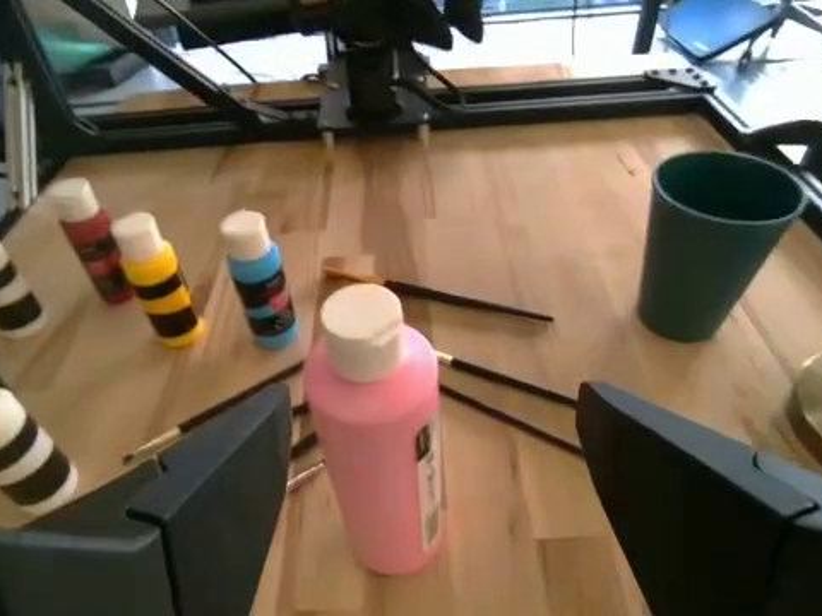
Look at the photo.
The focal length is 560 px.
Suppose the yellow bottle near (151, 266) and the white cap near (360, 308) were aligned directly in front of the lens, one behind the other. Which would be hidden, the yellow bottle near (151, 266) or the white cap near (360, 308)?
the yellow bottle

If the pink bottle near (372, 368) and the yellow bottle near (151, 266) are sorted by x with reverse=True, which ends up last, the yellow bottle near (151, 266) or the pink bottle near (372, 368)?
the yellow bottle

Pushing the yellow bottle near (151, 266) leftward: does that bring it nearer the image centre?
no

